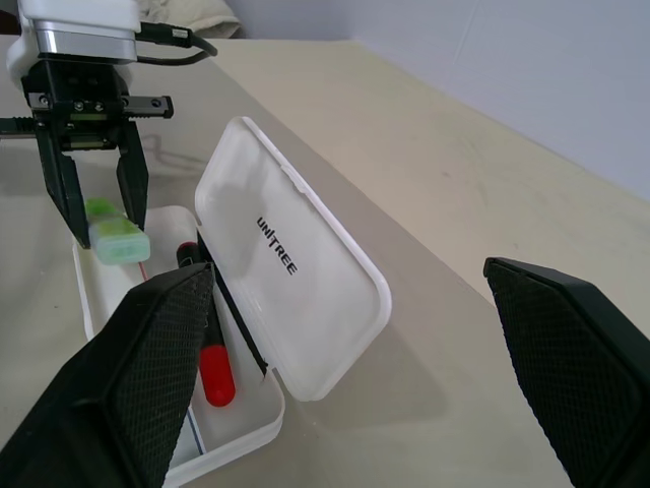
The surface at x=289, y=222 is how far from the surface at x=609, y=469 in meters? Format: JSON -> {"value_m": 0.203}
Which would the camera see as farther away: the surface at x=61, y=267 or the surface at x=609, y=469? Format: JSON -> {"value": "surface at x=61, y=267"}
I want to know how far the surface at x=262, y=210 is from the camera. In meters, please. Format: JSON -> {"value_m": 0.271}
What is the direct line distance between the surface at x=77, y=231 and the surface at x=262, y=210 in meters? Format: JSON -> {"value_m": 0.111}
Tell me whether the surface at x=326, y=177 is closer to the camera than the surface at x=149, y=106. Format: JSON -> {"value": false}
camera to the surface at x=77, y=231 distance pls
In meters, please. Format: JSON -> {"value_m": 0.232}
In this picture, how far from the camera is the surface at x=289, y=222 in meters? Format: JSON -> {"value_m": 0.248}
